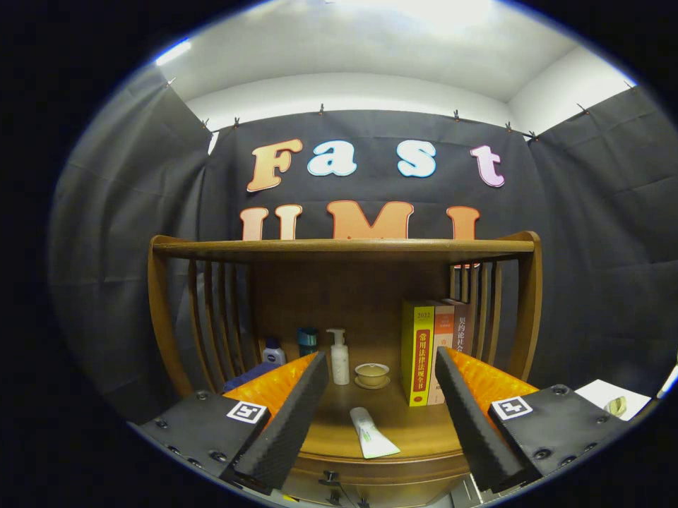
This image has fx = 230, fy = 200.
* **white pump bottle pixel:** <340, 358>
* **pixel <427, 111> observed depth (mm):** 1147
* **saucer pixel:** <372, 384>
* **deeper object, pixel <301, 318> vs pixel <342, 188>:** pixel <342, 188>
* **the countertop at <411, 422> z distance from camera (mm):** 346
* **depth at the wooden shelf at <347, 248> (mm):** 257
